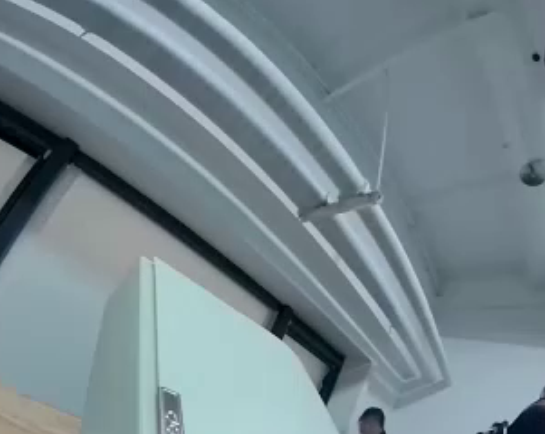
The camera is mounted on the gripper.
farther from camera (the spot at pixel x=162, y=87 vs the spot at pixel x=343, y=333) ... The spot at pixel x=343, y=333
the spot at pixel x=281, y=145 z-depth ... 115.0 cm
camera-to-spot at pixel x=363, y=203 distance ... 116.5 cm
